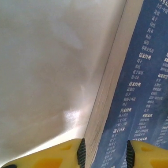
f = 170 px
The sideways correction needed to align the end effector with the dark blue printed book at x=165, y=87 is 4.2 centimetres to the right.
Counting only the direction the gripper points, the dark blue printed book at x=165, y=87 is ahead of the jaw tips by 4.1 centimetres.
